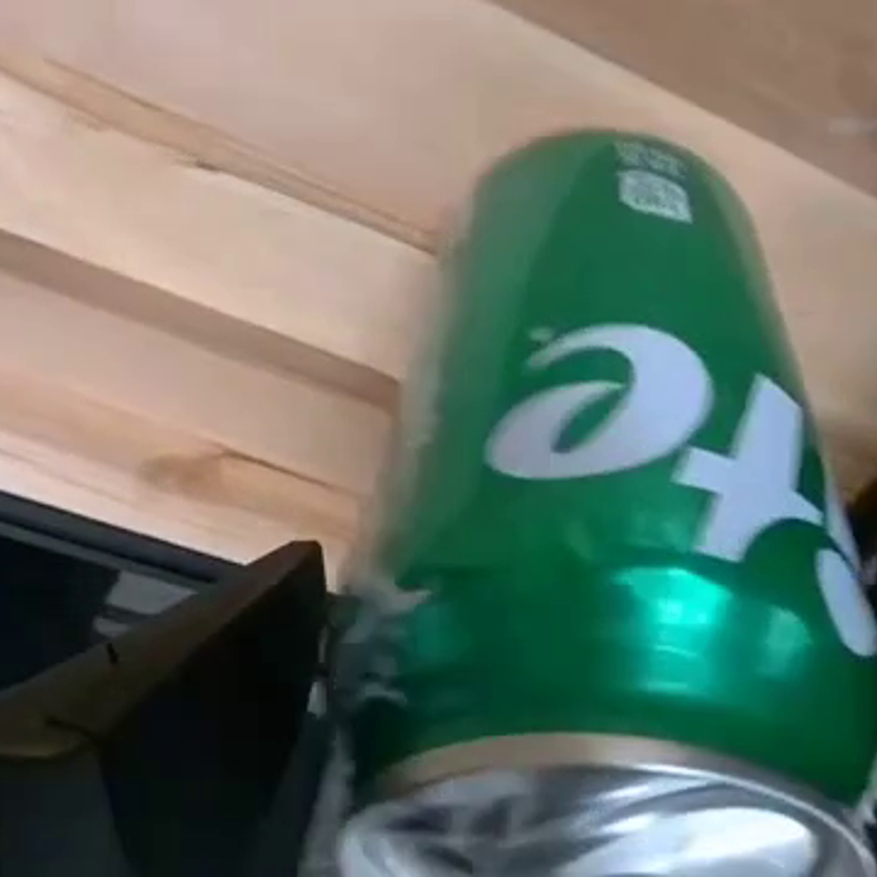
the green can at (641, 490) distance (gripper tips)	2.9 cm
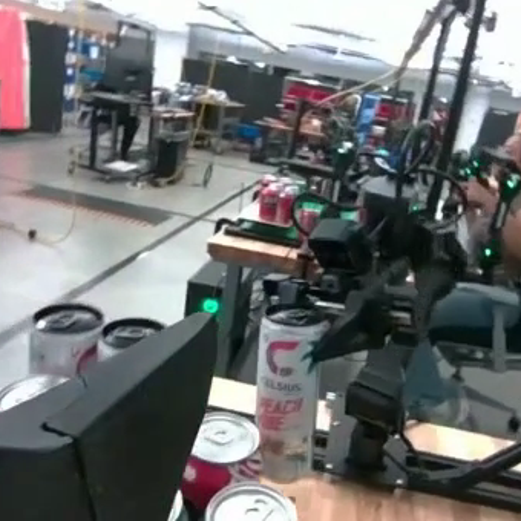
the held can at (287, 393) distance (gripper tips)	34.8 cm
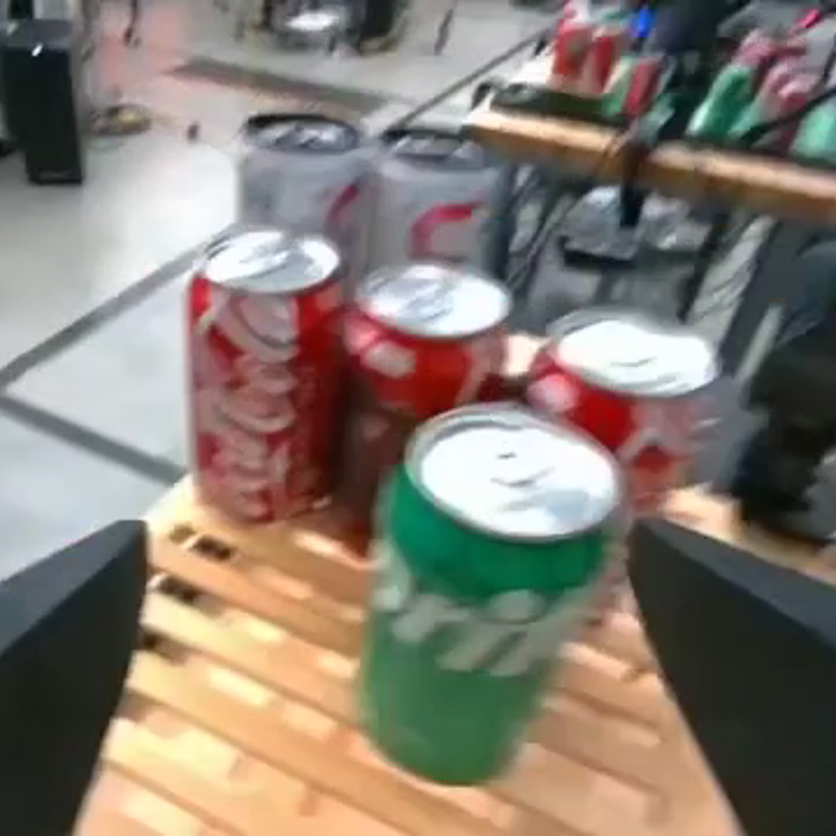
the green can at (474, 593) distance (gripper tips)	9.1 cm
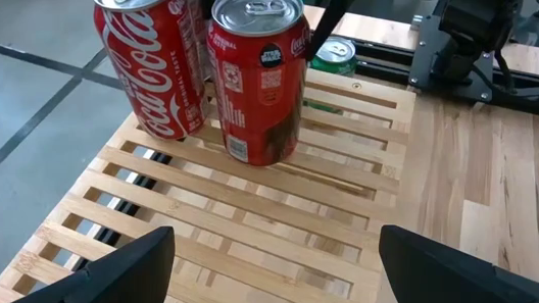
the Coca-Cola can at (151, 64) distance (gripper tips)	18.5 cm
